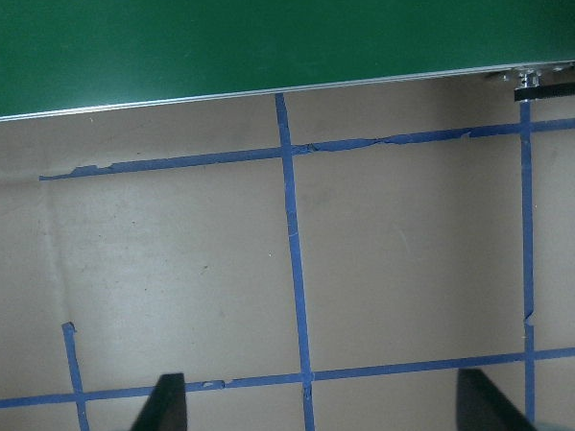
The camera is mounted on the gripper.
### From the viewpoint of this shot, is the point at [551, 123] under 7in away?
no

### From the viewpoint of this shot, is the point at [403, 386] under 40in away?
yes

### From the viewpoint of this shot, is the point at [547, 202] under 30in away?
yes

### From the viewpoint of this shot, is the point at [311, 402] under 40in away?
yes

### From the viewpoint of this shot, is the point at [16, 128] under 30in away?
yes

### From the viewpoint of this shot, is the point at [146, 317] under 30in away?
yes

